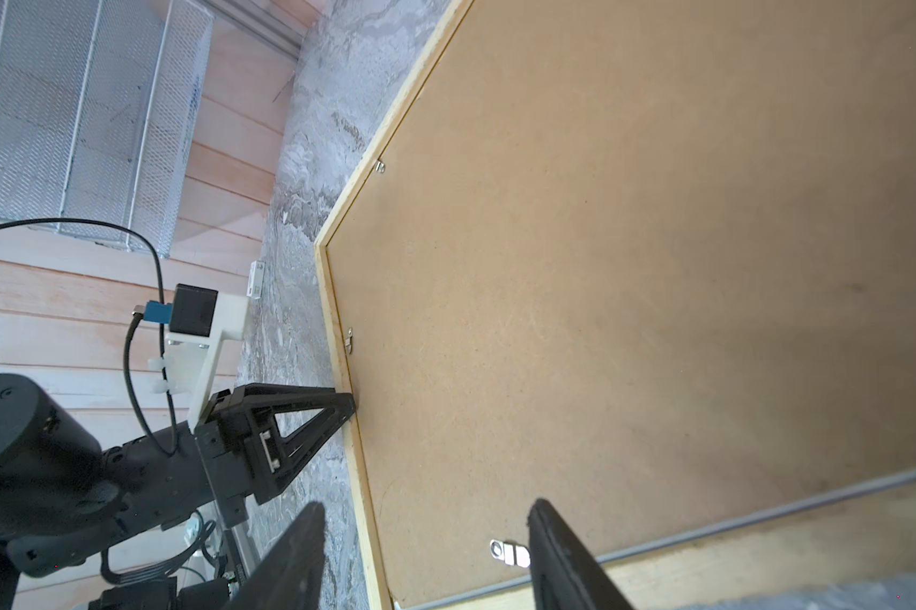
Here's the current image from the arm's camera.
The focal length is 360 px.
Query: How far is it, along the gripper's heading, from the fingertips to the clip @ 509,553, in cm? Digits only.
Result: 4.6
